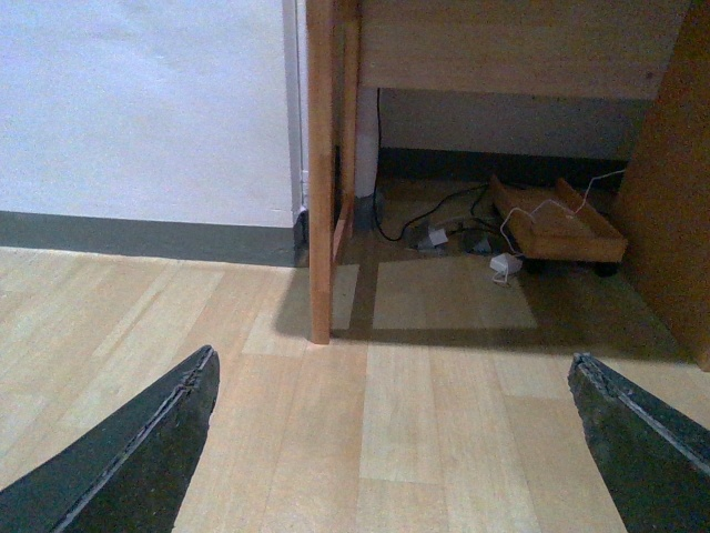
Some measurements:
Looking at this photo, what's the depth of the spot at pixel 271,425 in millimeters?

Approximately 694 millimeters.

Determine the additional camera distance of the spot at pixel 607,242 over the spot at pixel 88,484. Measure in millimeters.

Close to 973 millimeters.

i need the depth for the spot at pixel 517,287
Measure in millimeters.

About 1038 millimeters from the camera.

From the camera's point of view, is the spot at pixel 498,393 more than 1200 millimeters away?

No

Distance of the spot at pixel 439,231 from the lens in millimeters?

Around 1221 millimeters.

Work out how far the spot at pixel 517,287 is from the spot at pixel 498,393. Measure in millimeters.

About 356 millimeters.

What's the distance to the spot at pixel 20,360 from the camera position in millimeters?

It's roughly 814 millimeters from the lens.

